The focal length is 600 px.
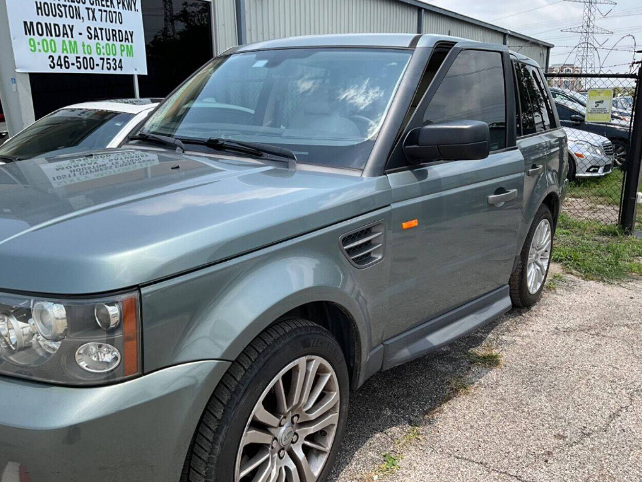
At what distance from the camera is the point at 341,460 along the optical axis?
2.77m

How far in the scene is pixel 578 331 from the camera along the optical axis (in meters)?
4.38

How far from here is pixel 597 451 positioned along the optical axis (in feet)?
9.43

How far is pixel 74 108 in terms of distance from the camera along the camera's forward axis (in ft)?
21.1

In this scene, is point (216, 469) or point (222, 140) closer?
point (216, 469)

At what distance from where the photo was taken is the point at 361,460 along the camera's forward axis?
2771 mm

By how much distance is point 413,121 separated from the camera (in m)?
2.88

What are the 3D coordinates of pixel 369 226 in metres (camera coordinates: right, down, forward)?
(0.20, -0.06, 2.51)

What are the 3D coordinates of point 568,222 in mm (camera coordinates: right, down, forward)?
(3181, -237, 7751)

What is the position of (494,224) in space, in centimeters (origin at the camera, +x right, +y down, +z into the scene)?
(101, -9, 350)

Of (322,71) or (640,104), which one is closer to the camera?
(322,71)

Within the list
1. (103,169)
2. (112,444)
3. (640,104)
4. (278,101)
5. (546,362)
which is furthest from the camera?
(640,104)

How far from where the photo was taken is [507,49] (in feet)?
13.0

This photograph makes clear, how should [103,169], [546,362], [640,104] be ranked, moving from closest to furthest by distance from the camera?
[103,169]
[546,362]
[640,104]

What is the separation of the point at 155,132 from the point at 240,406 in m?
1.87

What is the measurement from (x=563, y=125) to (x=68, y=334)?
1131 cm

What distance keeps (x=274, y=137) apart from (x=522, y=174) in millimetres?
1720

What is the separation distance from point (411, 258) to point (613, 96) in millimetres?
6273

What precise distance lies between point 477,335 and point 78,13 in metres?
7.09

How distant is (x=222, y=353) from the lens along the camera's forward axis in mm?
1853

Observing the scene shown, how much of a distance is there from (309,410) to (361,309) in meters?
0.46

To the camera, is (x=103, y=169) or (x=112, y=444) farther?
(x=103, y=169)

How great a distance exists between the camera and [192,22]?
10.7 metres
